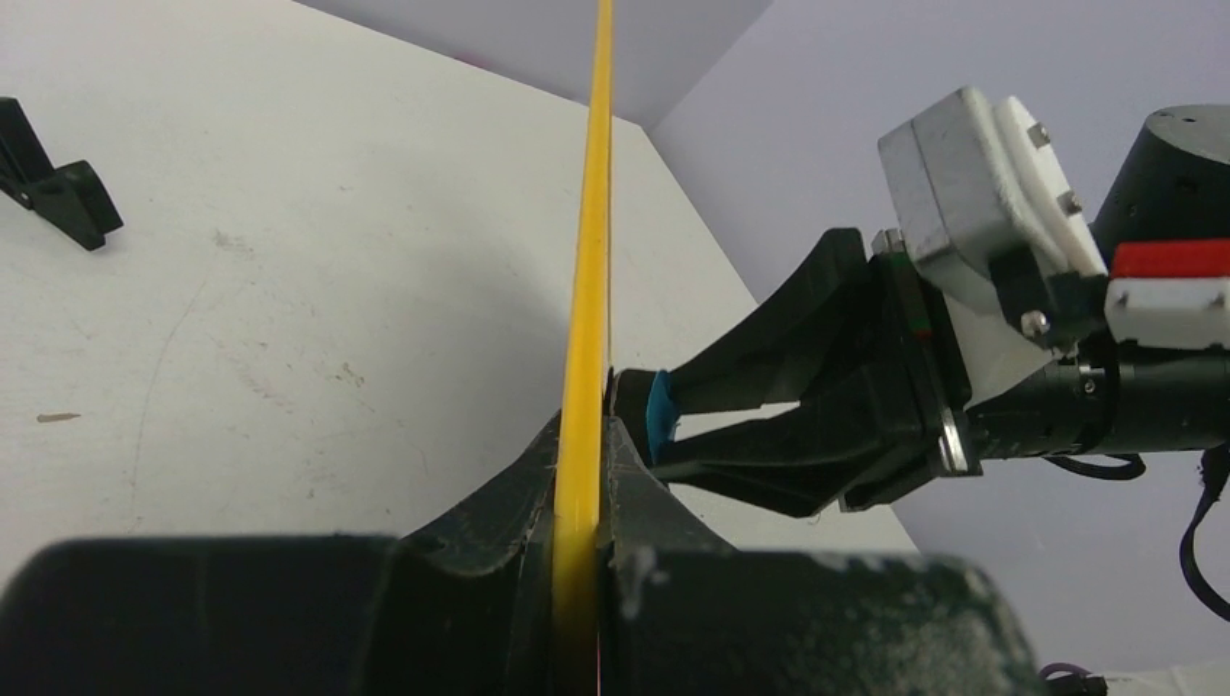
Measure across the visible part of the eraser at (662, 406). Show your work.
Real size: about 3.2 cm
Edges: (662, 370), (662, 450)
Size in the image = 450 - 370 = 80 px
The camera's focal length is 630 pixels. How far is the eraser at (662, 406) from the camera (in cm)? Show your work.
Depth = focal length * real size / size in the image = 630 * 3.2 / 80 = 25.2 cm
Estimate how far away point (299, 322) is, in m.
0.342
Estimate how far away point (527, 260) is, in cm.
52.3
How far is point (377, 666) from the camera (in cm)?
3.5
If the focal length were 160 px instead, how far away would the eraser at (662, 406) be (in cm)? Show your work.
Depth = focal length * real size / size in the image = 160 * 3.2 / 80 = 6.4 cm
